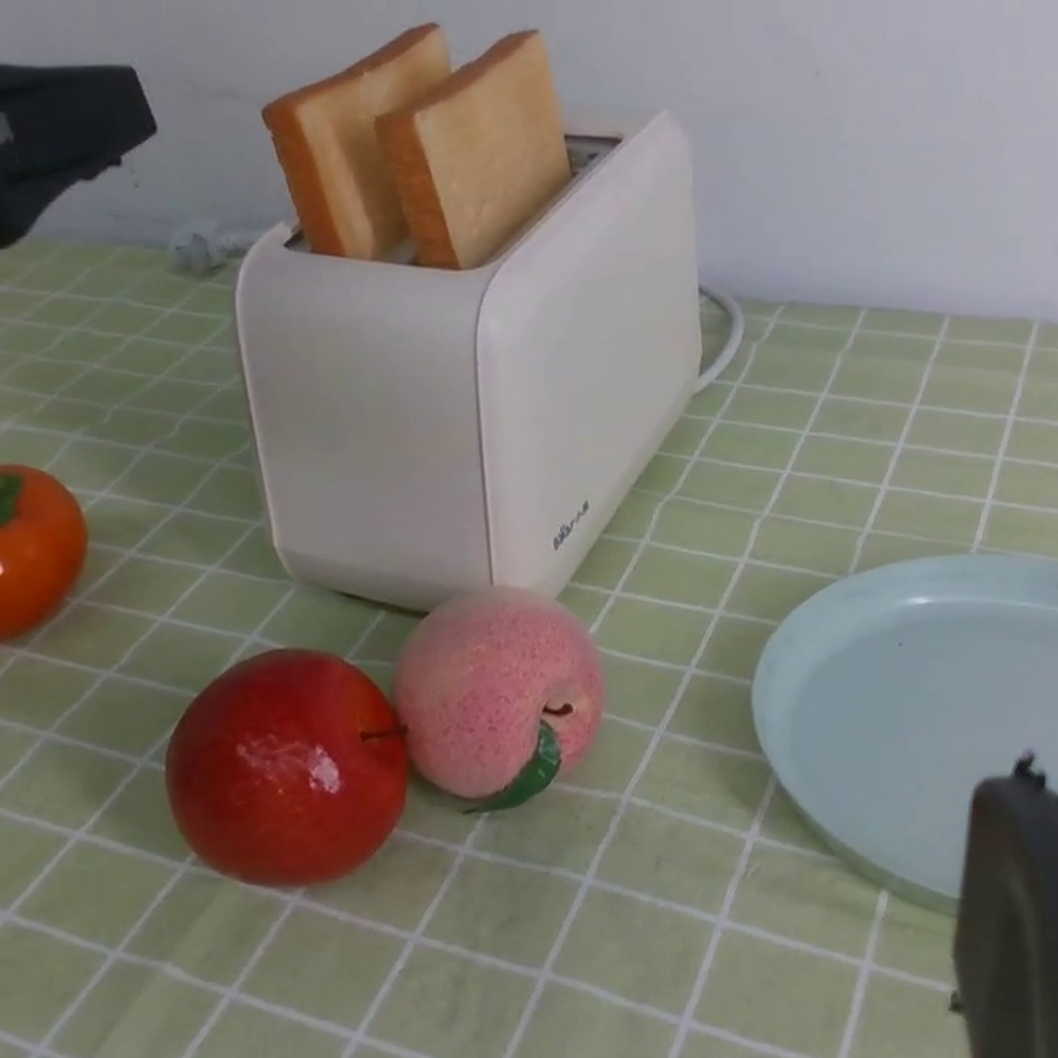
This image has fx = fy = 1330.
Input: Considering the gripper fingers open to 5 centimeters, is the pink peach too wide to fit between them? Yes or no?
Output: yes
Input: Can you confirm whether the red apple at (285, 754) is narrower than 5 centimeters? Yes or no?
Output: no
Input: State which way the plate at (957, 663) must move sideways for it to be horizontally centred in the photo.
Output: left
Input: To put the red apple where the pink peach is, should it go right or left in the photo?
Output: right
